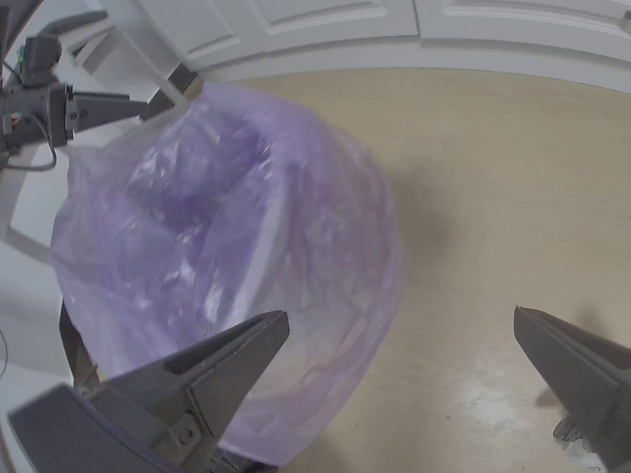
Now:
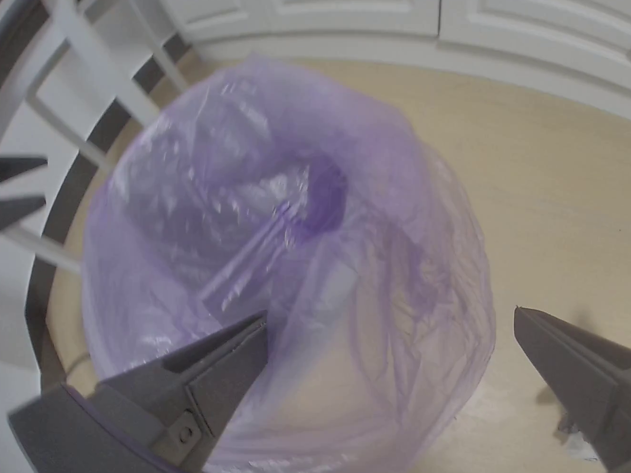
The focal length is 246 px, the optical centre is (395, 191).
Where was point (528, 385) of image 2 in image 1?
[528, 387]
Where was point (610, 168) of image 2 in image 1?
[616, 149]
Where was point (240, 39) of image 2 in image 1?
[238, 62]
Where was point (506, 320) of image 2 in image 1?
[505, 320]
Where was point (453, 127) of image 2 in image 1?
[443, 124]
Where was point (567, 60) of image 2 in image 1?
[555, 39]
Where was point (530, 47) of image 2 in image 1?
[513, 31]
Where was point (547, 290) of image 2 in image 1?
[547, 286]
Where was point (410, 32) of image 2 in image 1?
[392, 35]
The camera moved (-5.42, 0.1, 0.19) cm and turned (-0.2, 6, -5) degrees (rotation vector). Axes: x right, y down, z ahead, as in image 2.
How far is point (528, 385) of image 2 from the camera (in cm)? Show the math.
In image 1: (528, 387)
Lens distortion: too large to triangulate
Estimated depth: about 23.7 cm
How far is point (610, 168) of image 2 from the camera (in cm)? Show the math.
In image 1: (616, 149)
Lens distortion: too large to triangulate
Estimated depth: about 36.2 cm
